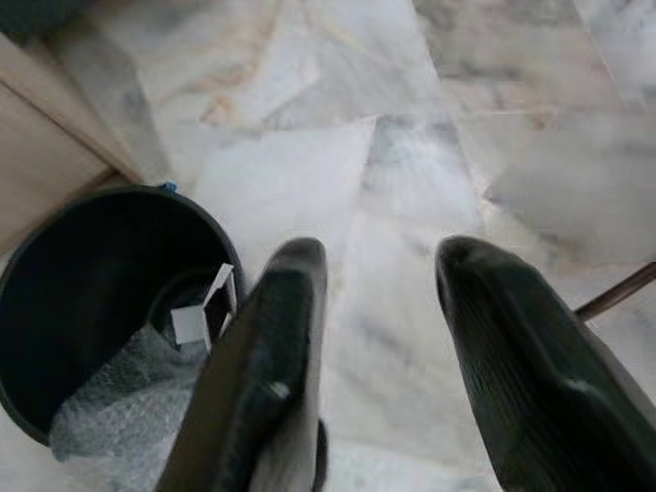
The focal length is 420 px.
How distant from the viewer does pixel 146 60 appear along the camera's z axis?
2.732ft

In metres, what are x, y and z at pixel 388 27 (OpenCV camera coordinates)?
(0.118, -0.431, 0.820)

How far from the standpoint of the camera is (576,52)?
822 mm

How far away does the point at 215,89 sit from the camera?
81.6 cm

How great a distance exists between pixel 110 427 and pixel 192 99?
0.618 meters

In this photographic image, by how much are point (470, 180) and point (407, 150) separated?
0.418ft

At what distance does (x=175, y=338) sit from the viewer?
0.721m

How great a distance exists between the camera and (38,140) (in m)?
0.608

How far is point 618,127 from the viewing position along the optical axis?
31.85 inches

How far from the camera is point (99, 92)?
0.826 meters

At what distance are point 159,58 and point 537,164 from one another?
76.6cm

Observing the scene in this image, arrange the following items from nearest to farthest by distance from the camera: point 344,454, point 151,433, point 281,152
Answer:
1. point 151,433
2. point 344,454
3. point 281,152

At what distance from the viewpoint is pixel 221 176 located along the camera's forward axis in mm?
783

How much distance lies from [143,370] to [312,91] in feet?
1.873

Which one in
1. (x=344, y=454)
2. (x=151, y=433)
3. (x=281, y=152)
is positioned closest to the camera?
(x=151, y=433)

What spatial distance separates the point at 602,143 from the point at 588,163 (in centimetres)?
5.2

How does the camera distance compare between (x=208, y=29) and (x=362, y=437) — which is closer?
(x=362, y=437)

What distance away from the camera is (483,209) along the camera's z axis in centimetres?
75.0

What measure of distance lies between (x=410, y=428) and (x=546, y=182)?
0.505 metres

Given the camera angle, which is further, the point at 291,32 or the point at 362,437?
the point at 291,32

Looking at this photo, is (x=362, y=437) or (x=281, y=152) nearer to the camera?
(x=362, y=437)

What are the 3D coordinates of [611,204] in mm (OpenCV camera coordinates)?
(534, -78, 791)

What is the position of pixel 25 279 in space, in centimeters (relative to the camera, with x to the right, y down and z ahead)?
(-34.9, 3.9, 48.0)
